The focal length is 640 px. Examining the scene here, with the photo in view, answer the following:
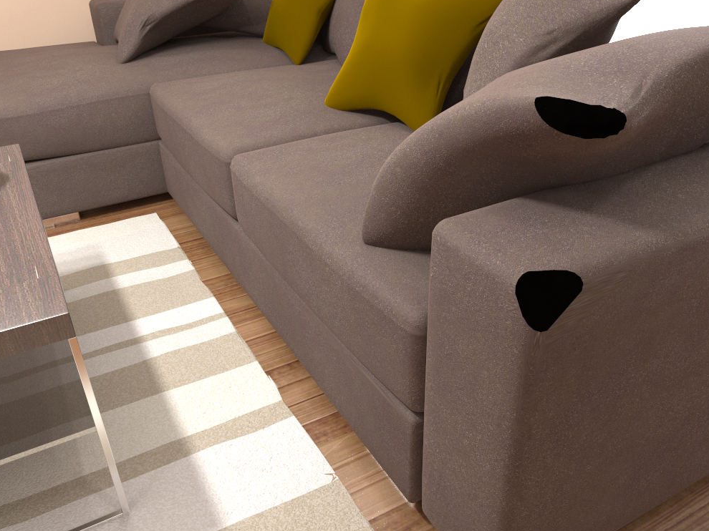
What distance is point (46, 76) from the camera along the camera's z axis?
8.94 ft

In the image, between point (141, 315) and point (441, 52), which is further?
point (141, 315)

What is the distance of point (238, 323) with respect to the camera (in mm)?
2090

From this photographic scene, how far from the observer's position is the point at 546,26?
55.7 inches

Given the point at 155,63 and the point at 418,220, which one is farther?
the point at 155,63

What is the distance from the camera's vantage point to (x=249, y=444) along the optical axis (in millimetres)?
1625

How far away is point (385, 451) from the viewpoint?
1422mm

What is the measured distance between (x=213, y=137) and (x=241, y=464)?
1.04 metres

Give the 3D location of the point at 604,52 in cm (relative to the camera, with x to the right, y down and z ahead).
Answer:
(43, -36, 108)

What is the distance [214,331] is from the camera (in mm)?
2045

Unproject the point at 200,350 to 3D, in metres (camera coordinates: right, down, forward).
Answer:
(-0.48, 0.26, 1.96)

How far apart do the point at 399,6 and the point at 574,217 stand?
1204mm

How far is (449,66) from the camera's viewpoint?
1895mm

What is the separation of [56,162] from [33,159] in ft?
0.29

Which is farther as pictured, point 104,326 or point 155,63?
point 155,63

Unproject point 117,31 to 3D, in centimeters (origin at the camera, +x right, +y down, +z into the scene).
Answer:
(-118, -117, 315)

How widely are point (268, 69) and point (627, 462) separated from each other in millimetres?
2207

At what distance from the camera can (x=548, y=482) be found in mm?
1055

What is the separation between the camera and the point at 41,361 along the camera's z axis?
59.4 inches

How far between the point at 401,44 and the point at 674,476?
1354mm

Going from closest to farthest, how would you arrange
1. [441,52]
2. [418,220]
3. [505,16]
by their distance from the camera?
[418,220] < [505,16] < [441,52]

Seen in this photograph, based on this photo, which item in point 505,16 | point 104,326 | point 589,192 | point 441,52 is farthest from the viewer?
point 104,326

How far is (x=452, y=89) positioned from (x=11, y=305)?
147 cm
